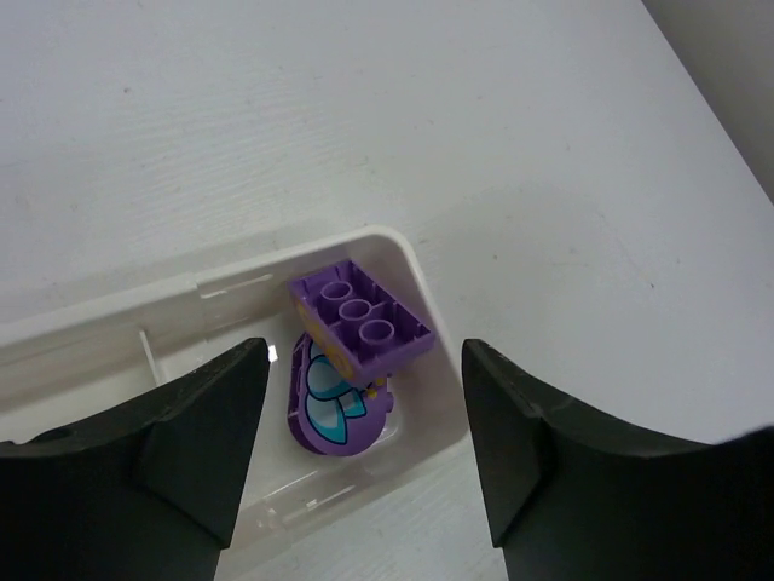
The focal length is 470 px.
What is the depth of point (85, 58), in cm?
24.0
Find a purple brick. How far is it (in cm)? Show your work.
Location: (369, 335)
Edge pixels: (320, 270), (399, 367)
Apparent size = √((399 - 320)² + (367 - 270)²) = 125 px
Actual size ≈ 5.3 cm
Depth = focal length · actual size / apparent size = 470 · 5.3 / 125 = 19.9 cm
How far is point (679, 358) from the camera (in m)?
0.315
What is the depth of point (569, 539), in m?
0.069
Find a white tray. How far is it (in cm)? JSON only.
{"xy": [74, 362], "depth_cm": 17.7}
